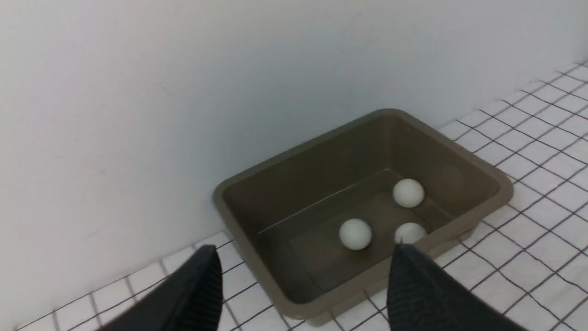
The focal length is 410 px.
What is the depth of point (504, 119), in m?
0.726
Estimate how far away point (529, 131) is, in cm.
69.5
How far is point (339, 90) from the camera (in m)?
0.556
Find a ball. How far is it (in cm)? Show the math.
Location: (354, 230)
Edge pixels: (339, 234), (371, 234)
Size in the image = 371 - 339 = 32 px
Actual size: about 4.0 cm
Depth = focal length * actual size / size in the image = 410 * 4.0 / 32 = 51.2 cm
